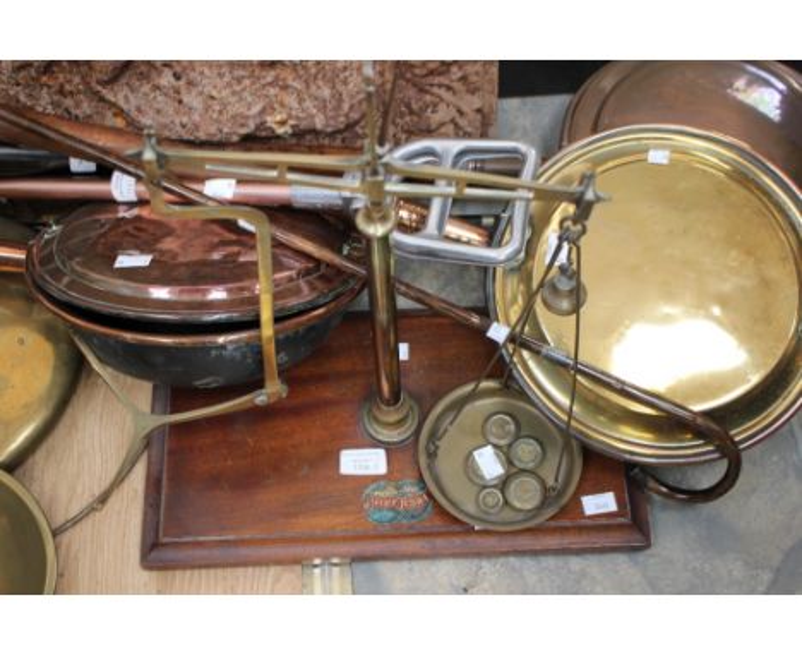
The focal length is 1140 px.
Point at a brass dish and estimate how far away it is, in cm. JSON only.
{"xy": [506, 480], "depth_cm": 95.1}
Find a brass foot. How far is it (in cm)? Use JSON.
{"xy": [389, 420], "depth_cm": 96.4}
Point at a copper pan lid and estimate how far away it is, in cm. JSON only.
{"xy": [179, 266], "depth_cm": 86.4}
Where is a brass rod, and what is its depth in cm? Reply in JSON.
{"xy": [384, 321], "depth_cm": 84.4}
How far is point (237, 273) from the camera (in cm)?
85.8
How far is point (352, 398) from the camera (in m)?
0.995
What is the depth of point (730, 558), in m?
0.965
